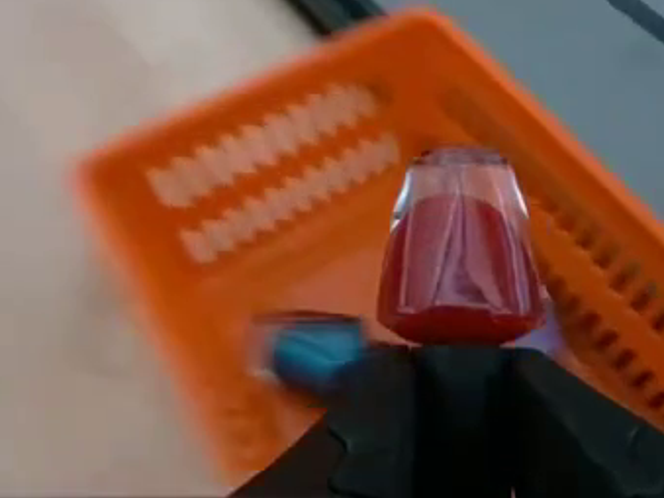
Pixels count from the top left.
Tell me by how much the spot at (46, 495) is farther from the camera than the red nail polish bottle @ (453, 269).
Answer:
8.2 cm
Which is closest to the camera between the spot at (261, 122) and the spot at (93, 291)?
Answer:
the spot at (261, 122)
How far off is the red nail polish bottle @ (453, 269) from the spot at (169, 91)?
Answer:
18.8 cm
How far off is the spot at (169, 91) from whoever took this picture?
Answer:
25.0 cm
